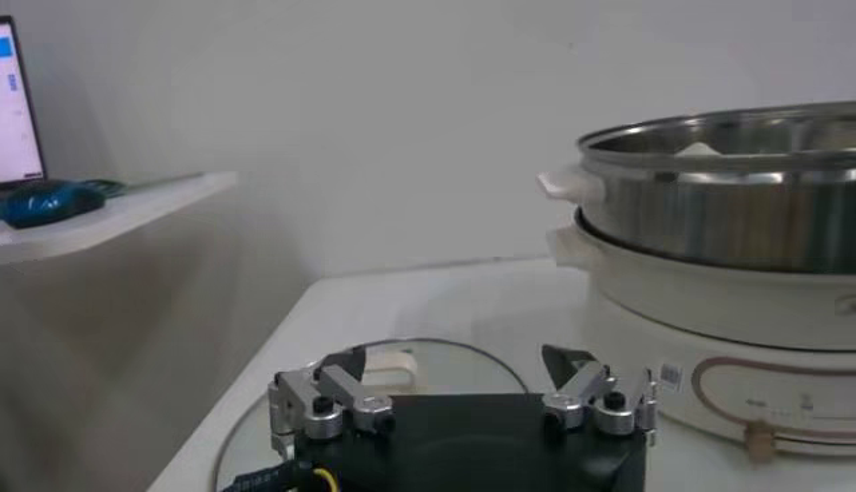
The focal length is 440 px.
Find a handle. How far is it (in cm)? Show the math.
Pixel: (571, 185)
Edges: (542, 187), (602, 182)
Apparent span = √((602 - 542)² + (187 - 182)²) = 60 px
True span ≈ 4.8 cm
Depth = focal length × true span / apparent span = 440 × 4.8 / 60 = 35.2 cm
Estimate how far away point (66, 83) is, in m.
0.688
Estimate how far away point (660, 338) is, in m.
0.334
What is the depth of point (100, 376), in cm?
86.5
